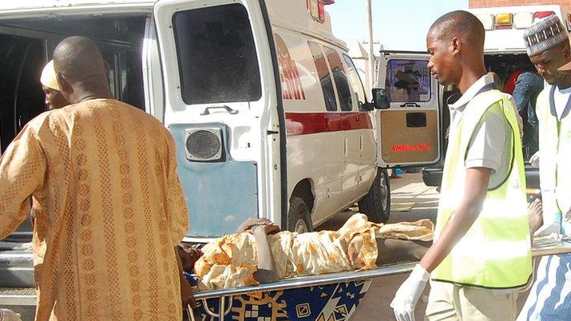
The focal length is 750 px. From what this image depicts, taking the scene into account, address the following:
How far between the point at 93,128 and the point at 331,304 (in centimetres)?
149

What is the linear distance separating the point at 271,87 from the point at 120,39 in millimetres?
3087

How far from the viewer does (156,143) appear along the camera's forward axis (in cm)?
246

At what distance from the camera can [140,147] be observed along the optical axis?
7.90ft

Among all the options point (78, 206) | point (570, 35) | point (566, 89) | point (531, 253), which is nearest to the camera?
point (78, 206)

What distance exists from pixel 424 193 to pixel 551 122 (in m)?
9.02

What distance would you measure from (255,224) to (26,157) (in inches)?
70.0

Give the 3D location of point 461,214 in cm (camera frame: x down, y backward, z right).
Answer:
(18, -246, 59)

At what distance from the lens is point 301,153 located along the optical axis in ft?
18.0

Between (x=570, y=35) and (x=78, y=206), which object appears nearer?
(x=78, y=206)

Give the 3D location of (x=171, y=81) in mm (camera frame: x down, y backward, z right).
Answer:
(-501, -4756, -718)

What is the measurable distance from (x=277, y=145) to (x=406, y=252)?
4.03ft

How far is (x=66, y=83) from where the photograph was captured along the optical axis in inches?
96.5

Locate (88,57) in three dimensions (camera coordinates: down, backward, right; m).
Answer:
(-0.33, -2.44, -0.63)

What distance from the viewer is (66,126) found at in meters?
2.31

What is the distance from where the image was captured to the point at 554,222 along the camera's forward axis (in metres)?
3.63

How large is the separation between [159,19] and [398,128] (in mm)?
4478

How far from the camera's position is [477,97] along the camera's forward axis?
2.59 metres

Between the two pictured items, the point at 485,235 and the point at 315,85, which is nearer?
the point at 485,235

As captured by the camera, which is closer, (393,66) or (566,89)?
(566,89)

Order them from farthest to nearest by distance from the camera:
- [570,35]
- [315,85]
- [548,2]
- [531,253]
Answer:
[548,2] > [570,35] > [315,85] > [531,253]

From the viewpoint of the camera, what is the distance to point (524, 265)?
2559 millimetres

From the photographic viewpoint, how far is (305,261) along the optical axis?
3.56 m
